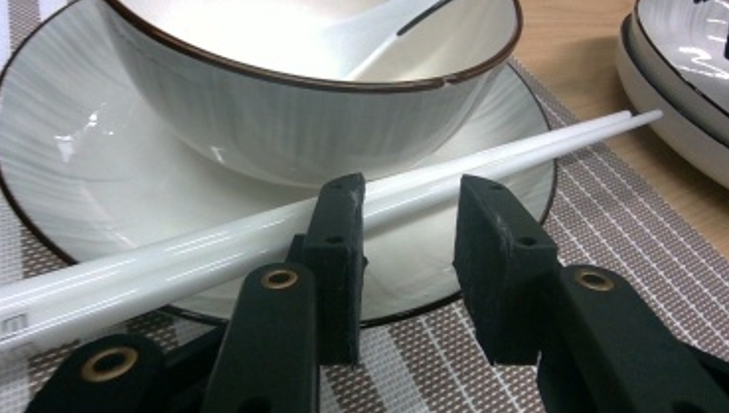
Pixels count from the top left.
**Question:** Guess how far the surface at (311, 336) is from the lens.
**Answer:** About 58 mm.

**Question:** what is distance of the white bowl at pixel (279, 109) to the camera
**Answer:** About 87 mm.

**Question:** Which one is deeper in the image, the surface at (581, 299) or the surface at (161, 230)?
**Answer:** The surface at (161, 230).

